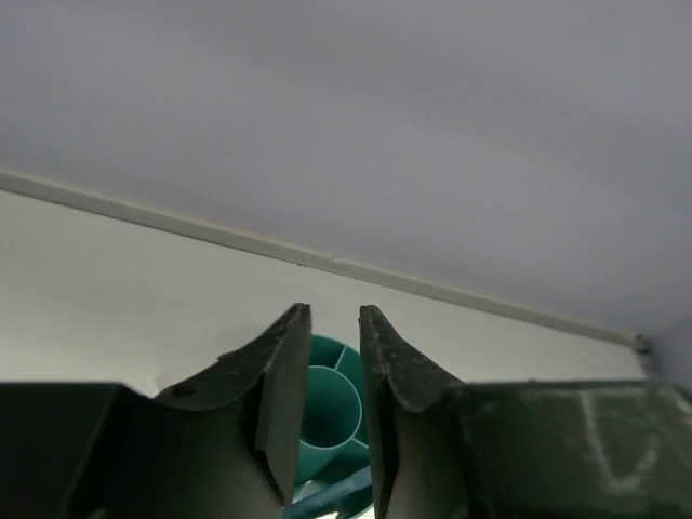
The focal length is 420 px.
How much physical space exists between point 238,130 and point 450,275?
34.8 centimetres

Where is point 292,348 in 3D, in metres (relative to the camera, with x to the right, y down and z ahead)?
(-0.015, 0.021, 0.109)

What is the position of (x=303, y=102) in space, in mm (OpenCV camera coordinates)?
(-46, -166, 428)

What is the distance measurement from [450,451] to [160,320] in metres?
0.448

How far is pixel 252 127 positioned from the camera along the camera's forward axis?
452 mm

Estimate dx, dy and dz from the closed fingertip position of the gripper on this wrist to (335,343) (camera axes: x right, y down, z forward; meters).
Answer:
(-0.006, 0.051, 0.218)

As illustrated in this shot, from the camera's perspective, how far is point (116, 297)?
0.432 meters

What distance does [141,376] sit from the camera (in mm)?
390

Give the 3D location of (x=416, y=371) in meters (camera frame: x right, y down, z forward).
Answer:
(0.014, 0.021, 0.086)

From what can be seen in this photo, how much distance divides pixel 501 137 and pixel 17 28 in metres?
0.478

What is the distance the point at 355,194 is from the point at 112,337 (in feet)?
0.994

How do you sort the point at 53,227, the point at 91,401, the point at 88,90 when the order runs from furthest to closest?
the point at 53,227
the point at 88,90
the point at 91,401

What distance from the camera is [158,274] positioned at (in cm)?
46.6

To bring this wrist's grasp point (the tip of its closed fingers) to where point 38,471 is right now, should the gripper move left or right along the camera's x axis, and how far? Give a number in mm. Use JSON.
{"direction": "left", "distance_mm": 17}

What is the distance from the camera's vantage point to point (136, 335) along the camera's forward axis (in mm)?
414

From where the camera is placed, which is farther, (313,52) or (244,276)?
(244,276)

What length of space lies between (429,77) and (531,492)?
42.6 cm

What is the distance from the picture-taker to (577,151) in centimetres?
45.3

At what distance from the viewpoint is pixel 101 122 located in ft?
1.498

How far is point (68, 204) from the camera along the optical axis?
496mm

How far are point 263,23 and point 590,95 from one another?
0.317m

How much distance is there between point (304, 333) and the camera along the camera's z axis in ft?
0.436

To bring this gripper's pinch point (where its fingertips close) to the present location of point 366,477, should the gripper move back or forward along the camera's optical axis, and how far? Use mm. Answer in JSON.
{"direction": "forward", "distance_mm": 162}

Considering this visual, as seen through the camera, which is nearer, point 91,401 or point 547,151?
point 91,401

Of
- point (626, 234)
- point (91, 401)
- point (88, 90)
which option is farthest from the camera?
point (626, 234)

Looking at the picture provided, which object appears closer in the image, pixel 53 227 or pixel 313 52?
pixel 313 52

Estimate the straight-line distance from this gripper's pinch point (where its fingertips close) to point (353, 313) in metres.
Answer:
0.374
